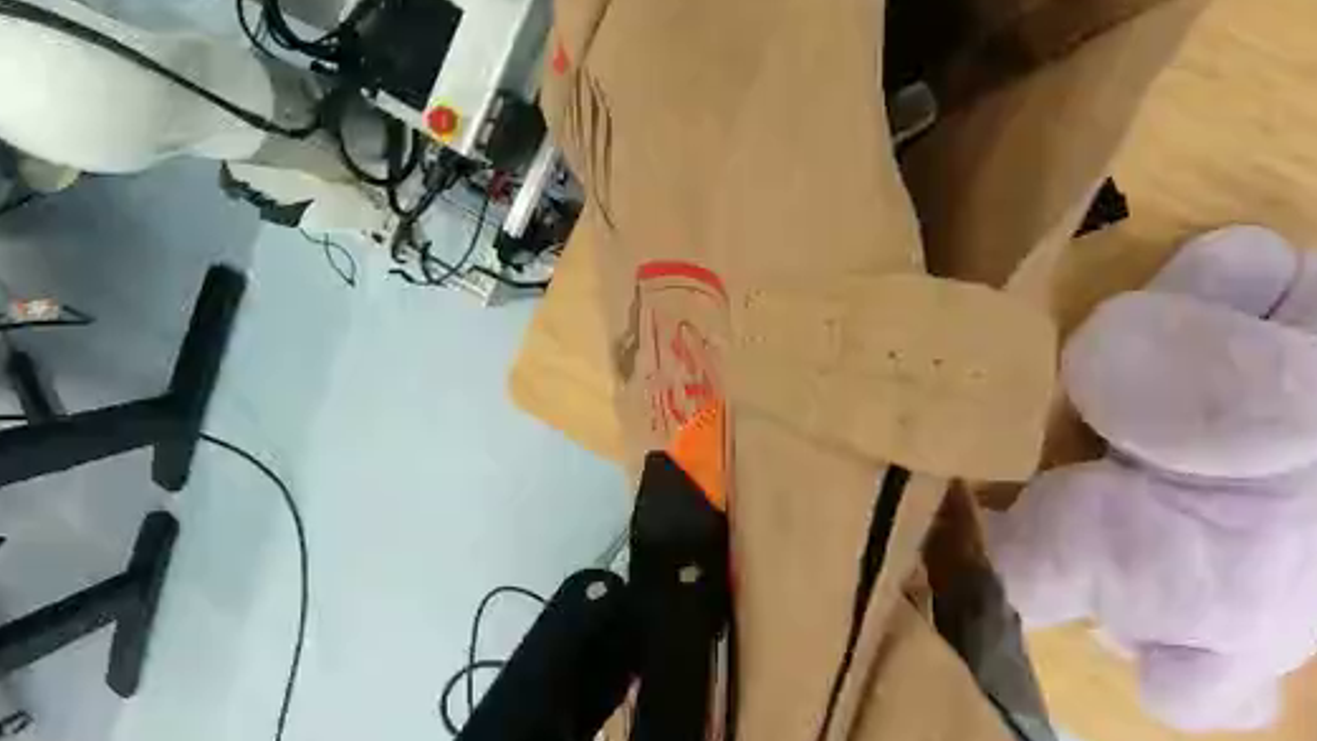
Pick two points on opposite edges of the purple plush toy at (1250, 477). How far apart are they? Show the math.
Actual size ≈ 29.5 cm
Opposite edges: (1250, 228), (1250, 727)
Size in the image = 727 - 228 = 499 px
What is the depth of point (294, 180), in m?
0.70
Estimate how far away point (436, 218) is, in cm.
82.3
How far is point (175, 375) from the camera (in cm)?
134.4
